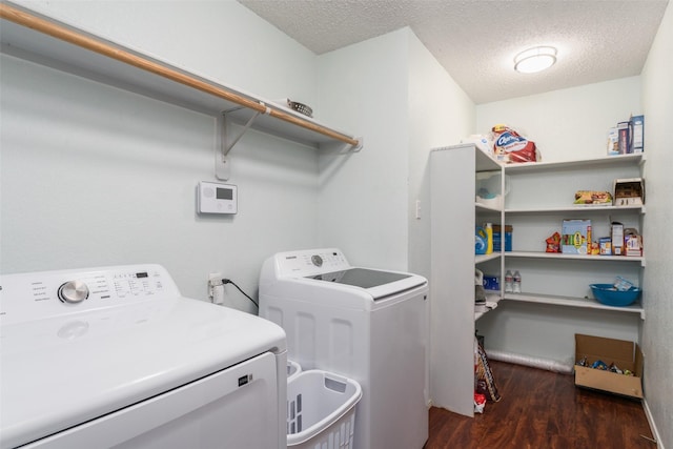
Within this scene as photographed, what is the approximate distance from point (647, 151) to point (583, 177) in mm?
580

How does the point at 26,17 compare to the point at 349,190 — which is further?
the point at 349,190

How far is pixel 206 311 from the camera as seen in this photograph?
106cm

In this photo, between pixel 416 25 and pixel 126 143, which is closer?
pixel 126 143

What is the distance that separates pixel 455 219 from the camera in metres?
2.25

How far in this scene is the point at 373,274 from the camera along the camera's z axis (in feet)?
6.17

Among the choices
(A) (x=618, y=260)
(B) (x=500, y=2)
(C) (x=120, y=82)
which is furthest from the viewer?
(A) (x=618, y=260)

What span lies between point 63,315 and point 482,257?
2.35m

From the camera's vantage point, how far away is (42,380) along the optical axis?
2.01 feet

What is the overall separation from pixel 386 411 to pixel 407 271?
2.63 ft

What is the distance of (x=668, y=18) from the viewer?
1783 mm

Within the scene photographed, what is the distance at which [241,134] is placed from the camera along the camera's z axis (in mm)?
1582

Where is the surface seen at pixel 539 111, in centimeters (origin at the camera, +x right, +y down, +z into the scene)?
(183, -101, 308)

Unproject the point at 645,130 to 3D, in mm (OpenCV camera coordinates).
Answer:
(2169, -658, 2404)

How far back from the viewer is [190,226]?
156 centimetres

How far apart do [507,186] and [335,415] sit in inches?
108

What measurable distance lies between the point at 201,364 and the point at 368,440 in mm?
952

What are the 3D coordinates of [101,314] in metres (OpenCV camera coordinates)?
(-0.71, 0.27, 1.04)

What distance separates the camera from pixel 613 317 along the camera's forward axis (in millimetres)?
2785

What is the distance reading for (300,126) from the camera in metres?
1.80

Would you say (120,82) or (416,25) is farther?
(416,25)

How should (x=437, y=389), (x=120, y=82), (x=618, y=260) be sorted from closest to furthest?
(x=120, y=82), (x=437, y=389), (x=618, y=260)

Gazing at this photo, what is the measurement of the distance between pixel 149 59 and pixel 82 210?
59 cm
